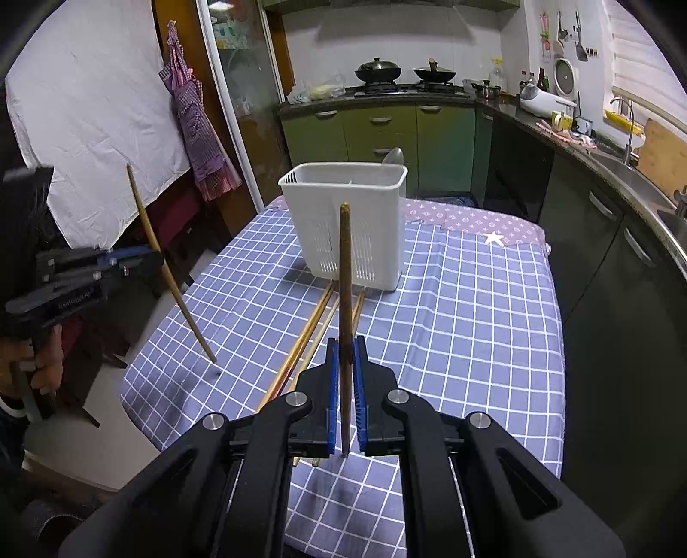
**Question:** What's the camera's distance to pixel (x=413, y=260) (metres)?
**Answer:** 0.398 metres

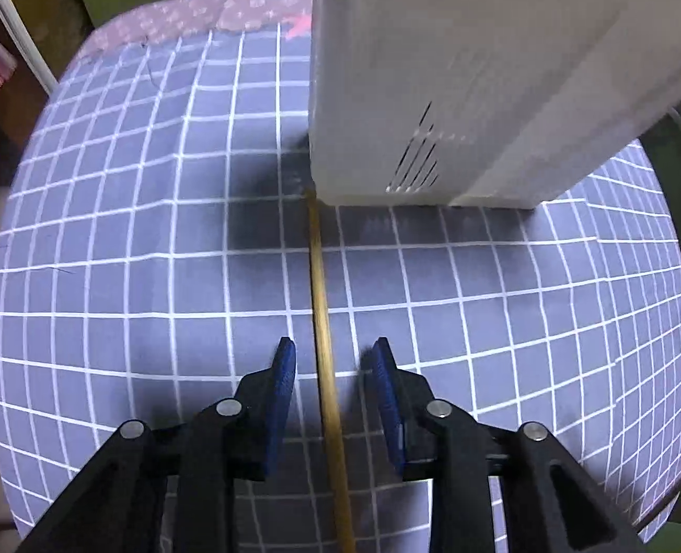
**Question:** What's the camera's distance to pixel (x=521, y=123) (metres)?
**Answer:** 0.087 metres

